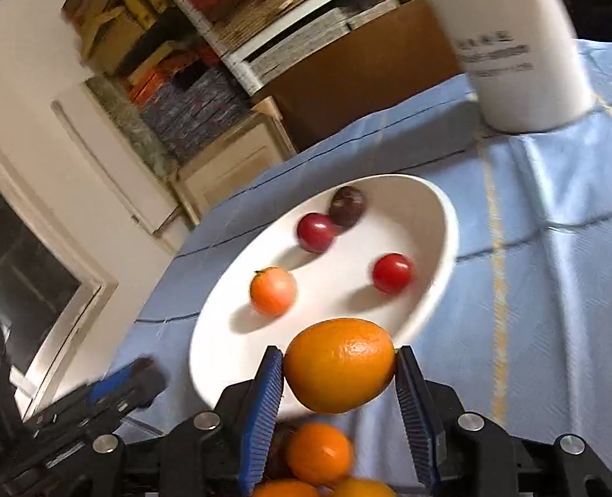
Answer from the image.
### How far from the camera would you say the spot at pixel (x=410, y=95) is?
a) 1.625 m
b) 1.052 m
b

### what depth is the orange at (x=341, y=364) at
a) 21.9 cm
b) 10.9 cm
b

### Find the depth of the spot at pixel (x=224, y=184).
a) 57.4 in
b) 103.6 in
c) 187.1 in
a

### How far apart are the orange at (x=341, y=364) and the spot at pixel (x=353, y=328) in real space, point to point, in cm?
1.3 cm

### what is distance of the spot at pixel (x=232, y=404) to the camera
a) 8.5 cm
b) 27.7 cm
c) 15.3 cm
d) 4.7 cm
a

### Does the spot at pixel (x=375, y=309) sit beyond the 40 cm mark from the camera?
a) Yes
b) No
b

